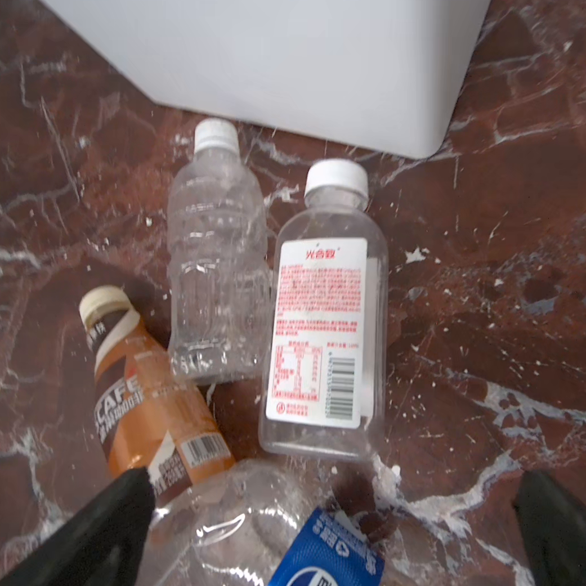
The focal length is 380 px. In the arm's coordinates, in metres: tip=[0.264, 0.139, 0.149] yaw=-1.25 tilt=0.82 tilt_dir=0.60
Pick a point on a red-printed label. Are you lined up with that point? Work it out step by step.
Red-printed label: at (324, 315)
Where the gripper would land if lowered vertically: (394, 436)
Error right in the image: about -0.027 m
Error up in the image: about 0.059 m
Image right, in the arm's axes = (cos(yaw), sin(yaw)) = (cos(-1.25), sin(-1.25)) = (0.315, -0.949)
Image up, in the arm's axes = (-sin(yaw), cos(yaw)) = (0.949, 0.315)
Move = error right * image right + error up * image up = -0.027 * (0.315, -0.949) + 0.059 * (0.949, 0.315) = (0.047, 0.044) m
Goal = tip + move = (0.264, 0.139) + (0.047, 0.044) = (0.311, 0.183) m
Distance to move = sqrt(0.047^2 + 0.044^2) = 0.064 m
Lined up (within 0.02 m)? 0.064 >= 0.02, so no
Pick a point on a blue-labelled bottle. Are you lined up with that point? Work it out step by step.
Blue-labelled bottle: at (259, 537)
Where the gripper would land if lowered vertically: (394, 436)
Error right in the image: about -0.058 m
Error up in the image: about -0.038 m
Image right, in the arm's axes = (cos(yaw), sin(yaw)) = (cos(-1.25), sin(-1.25)) = (0.315, -0.949)
Image up, in the arm's axes = (-sin(yaw), cos(yaw)) = (0.949, 0.315)
Move = error right * image right + error up * image up = -0.058 * (0.315, -0.949) + (-0.038) * (0.949, 0.315) = (-0.054, 0.043) m
Goal = tip + move = (0.264, 0.139) + (-0.054, 0.043) = (0.210, 0.182) m
Distance to move = sqrt((-0.054)^2 + 0.043^2) = 0.069 m
Lined up (within 0.02 m)? 0.069 >= 0.02, so no
